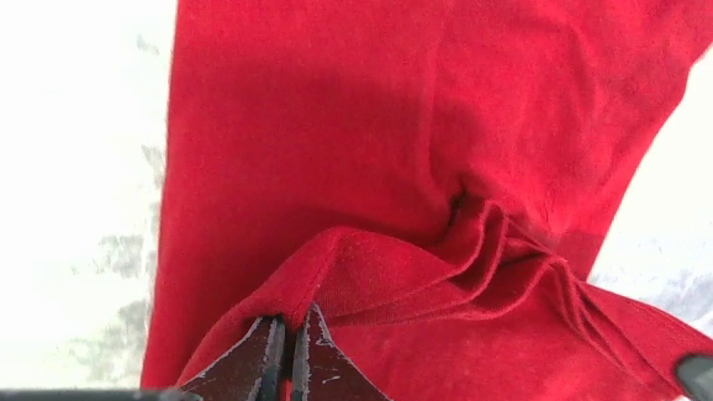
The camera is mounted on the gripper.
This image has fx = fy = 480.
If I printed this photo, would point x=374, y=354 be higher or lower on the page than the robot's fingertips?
lower
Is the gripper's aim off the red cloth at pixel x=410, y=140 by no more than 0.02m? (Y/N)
N
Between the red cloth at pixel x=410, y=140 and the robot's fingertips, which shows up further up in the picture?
the red cloth at pixel x=410, y=140
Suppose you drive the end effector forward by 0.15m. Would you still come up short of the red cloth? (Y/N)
N
